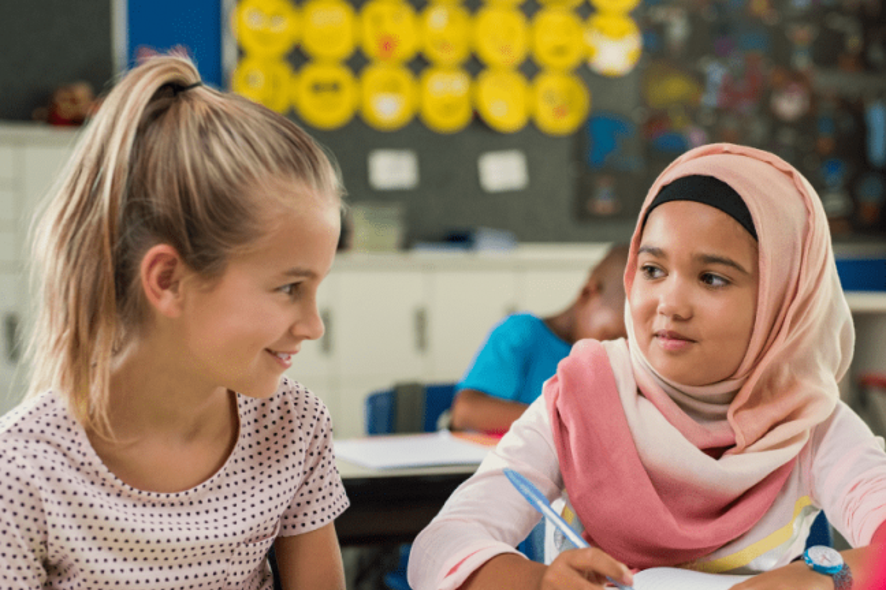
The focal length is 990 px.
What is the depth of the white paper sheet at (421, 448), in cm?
193.0
